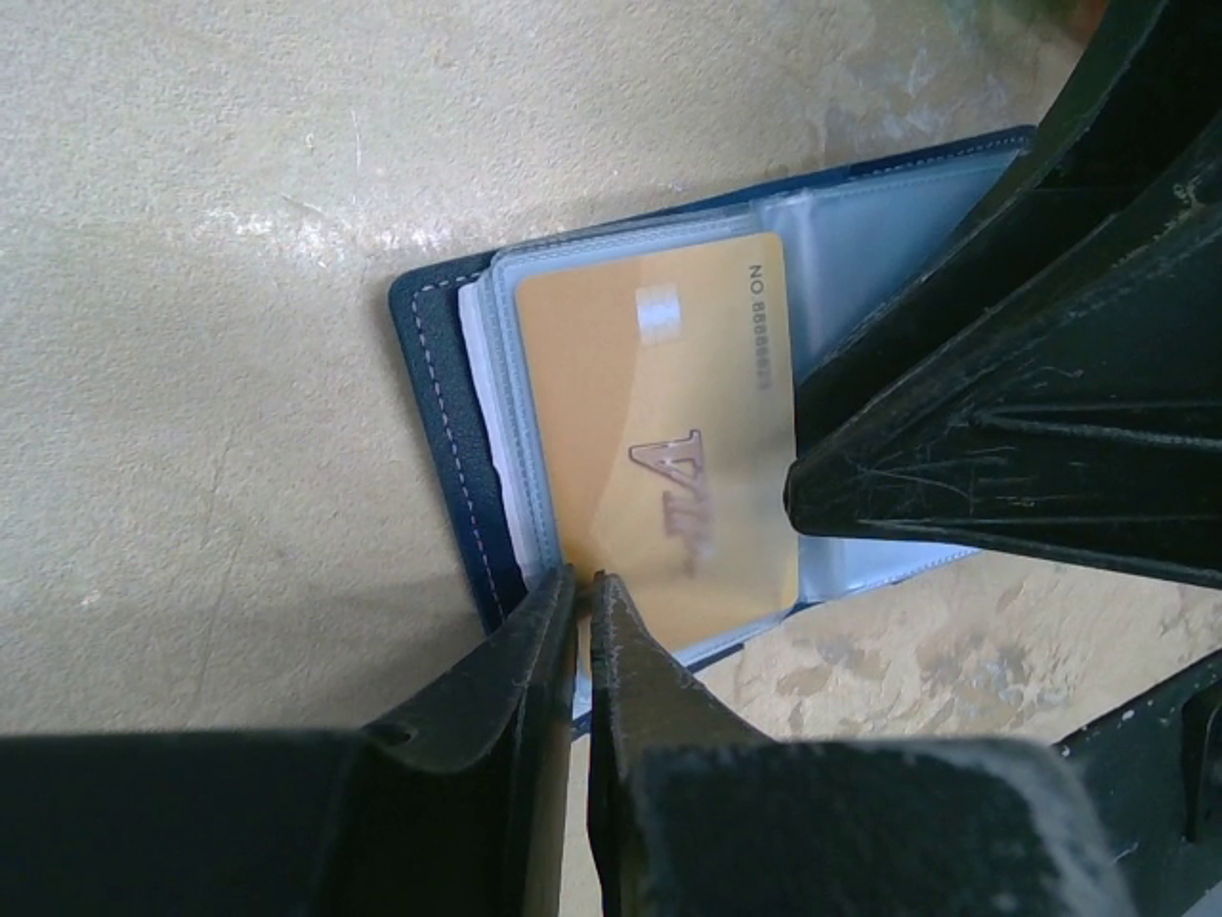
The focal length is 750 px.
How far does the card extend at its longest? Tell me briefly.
It measures roughly 3.2 in.

